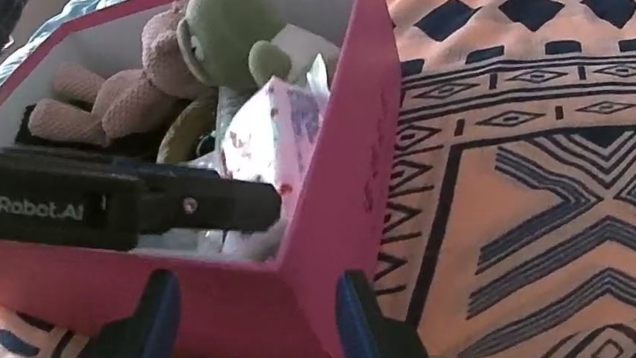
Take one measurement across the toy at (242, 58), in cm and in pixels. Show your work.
True size ≈ 5.5 cm
Edge pixels: (223, 87), (275, 12)
Size in pixels = √((275 - 223)² + (87 - 12)²) = 91 px
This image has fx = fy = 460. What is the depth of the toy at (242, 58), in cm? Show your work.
Distance from the camera = focal length × true size / size in pixels = 460 × 5.5 / 91 = 27.8 cm
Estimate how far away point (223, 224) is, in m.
0.162
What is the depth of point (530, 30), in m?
0.324
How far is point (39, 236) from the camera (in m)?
0.110
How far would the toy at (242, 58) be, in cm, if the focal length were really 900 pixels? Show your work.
Distance from the camera = focal length × true size / size in pixels = 900 × 5.5 / 91 = 54.4 cm
